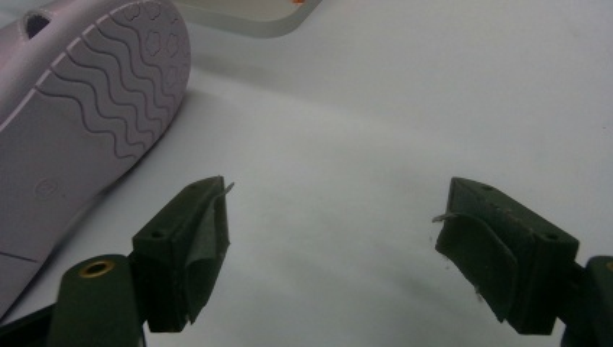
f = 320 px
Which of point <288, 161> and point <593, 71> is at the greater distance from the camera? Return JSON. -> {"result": "point <593, 71>"}
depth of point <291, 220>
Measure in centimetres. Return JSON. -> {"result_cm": 13.9}
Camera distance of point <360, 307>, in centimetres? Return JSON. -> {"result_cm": 11.7}
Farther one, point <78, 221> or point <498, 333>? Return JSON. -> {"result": "point <78, 221>"}
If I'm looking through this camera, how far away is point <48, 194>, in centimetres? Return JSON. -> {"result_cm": 11.7}
